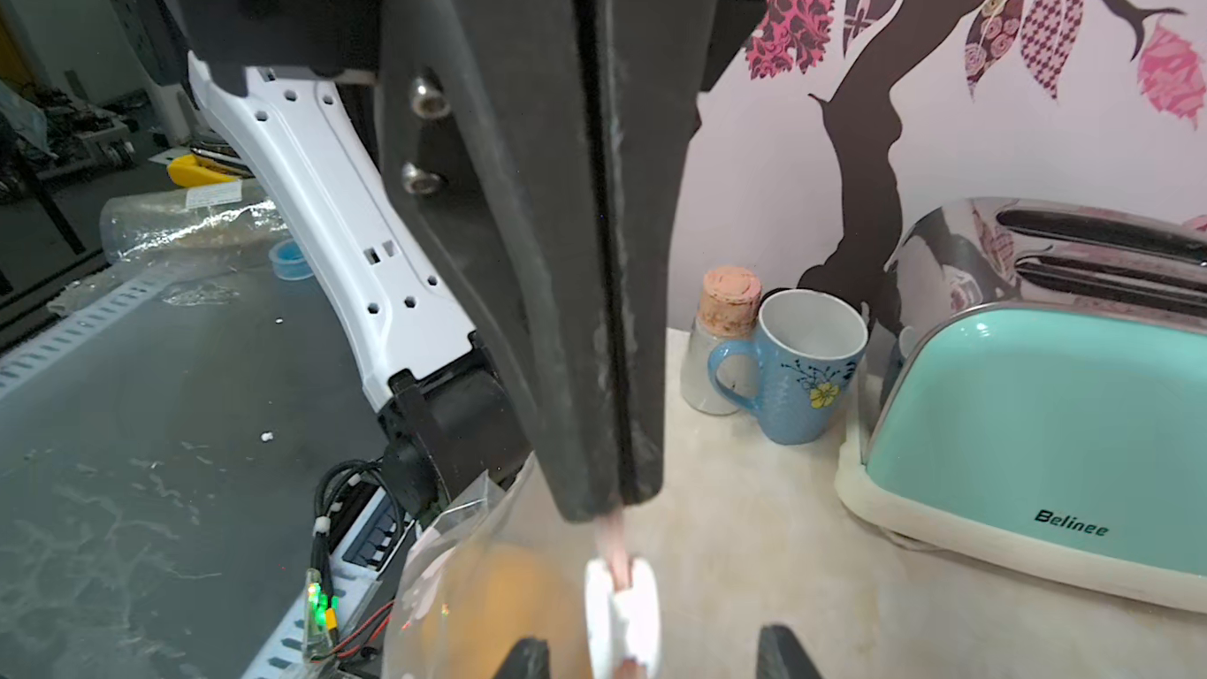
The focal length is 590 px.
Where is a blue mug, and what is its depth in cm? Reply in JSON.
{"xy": [795, 412], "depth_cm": 46.2}
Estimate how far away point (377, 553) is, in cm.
40.5
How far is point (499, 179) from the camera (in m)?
0.077
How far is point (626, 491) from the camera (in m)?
0.086
